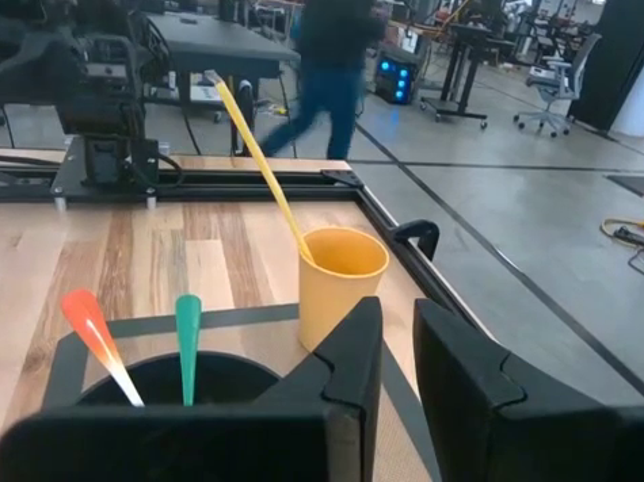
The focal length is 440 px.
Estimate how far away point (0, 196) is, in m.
0.535
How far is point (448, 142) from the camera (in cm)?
413.0
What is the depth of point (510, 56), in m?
5.258
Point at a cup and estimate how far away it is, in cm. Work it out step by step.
Location: (343, 287)
Opposite edges: (298, 288), (377, 287)
Span in the image = sqrt((377 - 298)^2 + (288 - 287)^2) = 79 px
Actual span: about 7.0 cm
Depth = focal length * actual span / span in the image = 440 * 7.0 / 79 = 39.0 cm
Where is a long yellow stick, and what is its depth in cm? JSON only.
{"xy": [260, 156], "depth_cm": 31.6}
